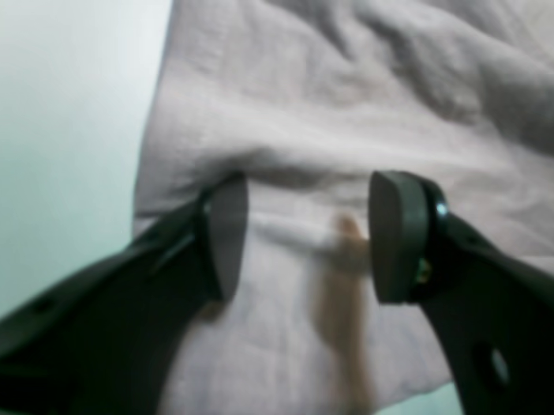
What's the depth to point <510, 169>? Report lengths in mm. It's about 158 millimeters away.
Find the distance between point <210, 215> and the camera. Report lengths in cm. 8.6 centimeters or so.
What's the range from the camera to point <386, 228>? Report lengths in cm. Somewhere near 9.3 centimeters.
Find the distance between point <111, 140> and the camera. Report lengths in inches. Depth: 4.4 inches.
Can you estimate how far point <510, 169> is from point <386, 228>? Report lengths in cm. approx 11.8 centimeters
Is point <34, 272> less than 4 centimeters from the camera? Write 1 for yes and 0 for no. 0
